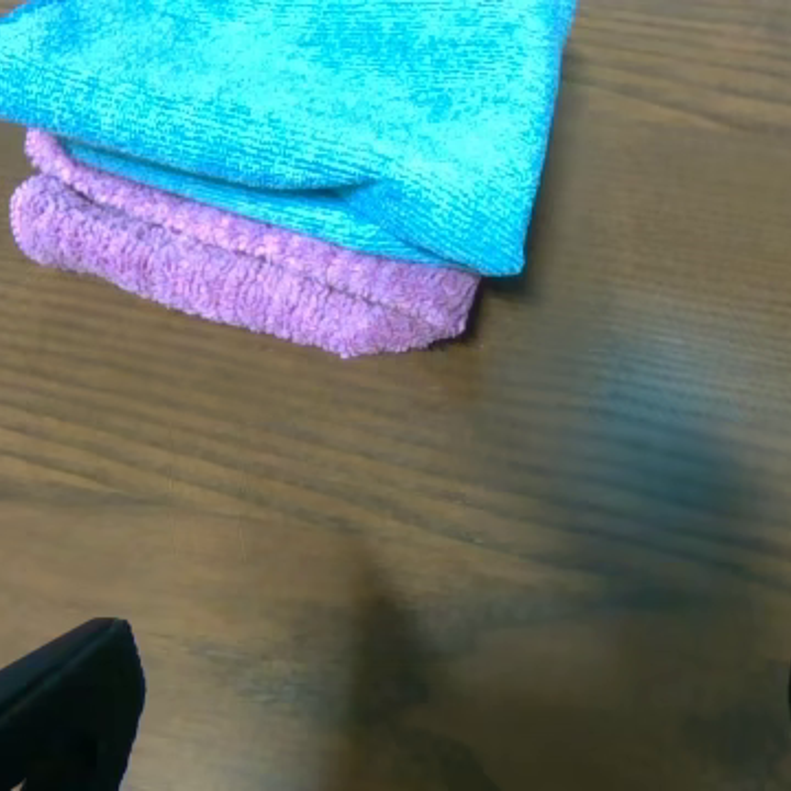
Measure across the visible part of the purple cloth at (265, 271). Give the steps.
True size ≈ 14.4 cm
Opposite edges: (19, 190), (455, 334)
Size in pixels = sqrt((455 - 19)^2 + (334 - 190)^2) = 459 px
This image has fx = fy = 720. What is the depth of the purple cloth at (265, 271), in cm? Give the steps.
Depth = focal length * true size / size in pixels = 720 * 14.4 / 459 = 22.6 cm
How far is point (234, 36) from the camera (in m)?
0.211
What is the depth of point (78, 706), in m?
0.084
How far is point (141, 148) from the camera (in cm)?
18.7
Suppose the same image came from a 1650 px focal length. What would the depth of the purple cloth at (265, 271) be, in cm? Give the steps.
Depth = focal length * true size / size in pixels = 1650 * 14.4 / 459 = 51.8 cm
